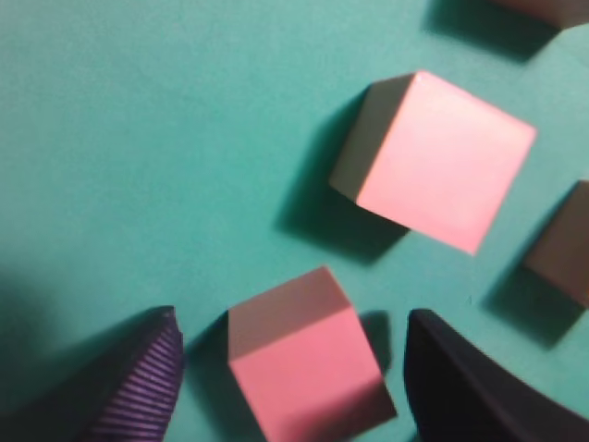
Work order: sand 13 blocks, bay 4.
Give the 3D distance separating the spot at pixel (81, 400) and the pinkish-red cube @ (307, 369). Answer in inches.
Around 1.9 inches
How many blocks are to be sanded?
The work order says to sand 13 blocks.
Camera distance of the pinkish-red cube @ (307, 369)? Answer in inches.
Around 4.1 inches
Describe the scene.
Several pink and brownish cubes rest on a teal surface, casting soft shadows. Two dark, blurry gripper fingers reach in from the bottom edge, on either side of one of the cubes. Two more cubes are partly cut off at the right and top edges.
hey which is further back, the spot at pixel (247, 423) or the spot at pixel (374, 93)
The spot at pixel (247, 423)
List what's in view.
Cubes, gripper fingers, teal surface.
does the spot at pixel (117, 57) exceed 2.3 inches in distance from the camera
Yes
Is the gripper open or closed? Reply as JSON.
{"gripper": "open"}
